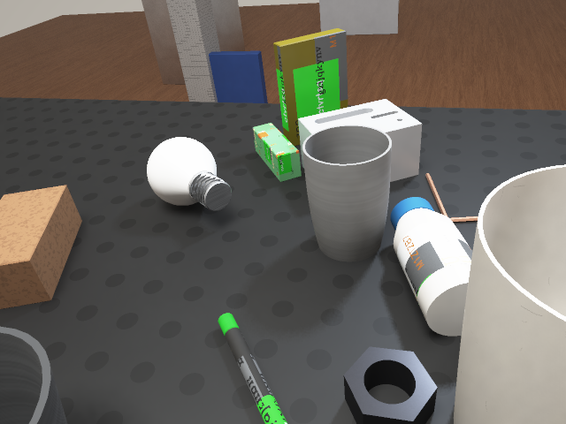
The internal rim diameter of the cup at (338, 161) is 0.054 m.
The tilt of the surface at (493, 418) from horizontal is 88 degrees.
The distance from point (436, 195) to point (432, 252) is 0.123 m.
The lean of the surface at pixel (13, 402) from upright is 10 degrees.
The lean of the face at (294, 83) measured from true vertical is 0 degrees.
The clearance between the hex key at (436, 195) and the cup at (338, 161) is 0.050 m.
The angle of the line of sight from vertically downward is 56 degrees.
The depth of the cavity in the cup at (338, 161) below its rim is 0.079 m.
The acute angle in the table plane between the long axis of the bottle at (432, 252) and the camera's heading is 1 degree.
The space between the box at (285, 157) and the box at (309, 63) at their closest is 0.013 m.
